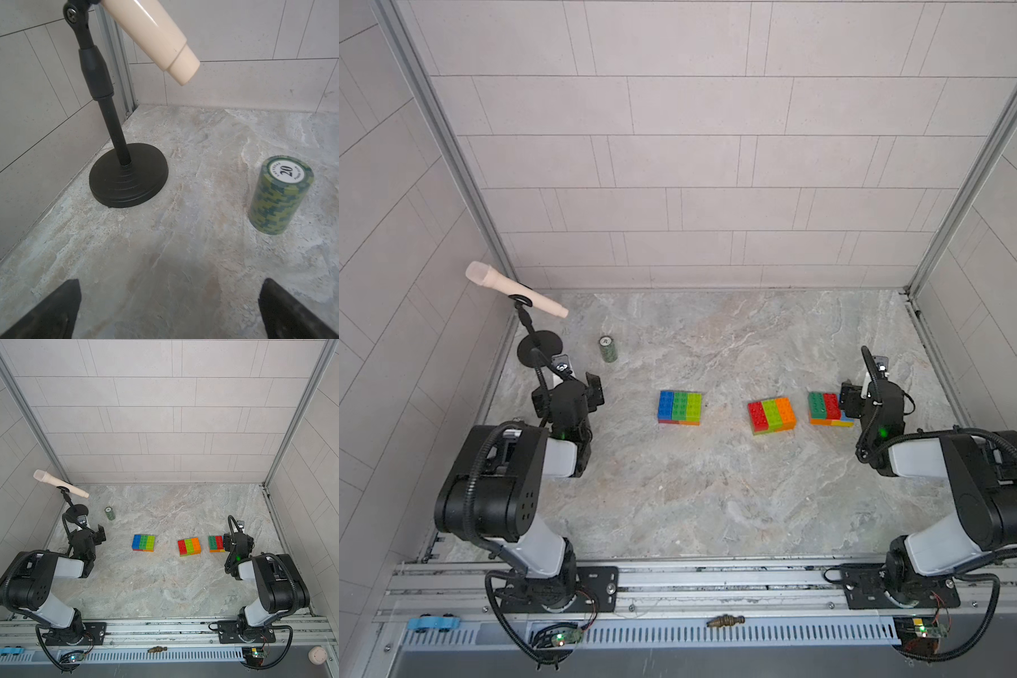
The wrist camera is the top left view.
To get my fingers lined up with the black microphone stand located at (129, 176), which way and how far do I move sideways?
Left: 55 mm
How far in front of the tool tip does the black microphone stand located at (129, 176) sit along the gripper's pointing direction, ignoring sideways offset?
167 mm
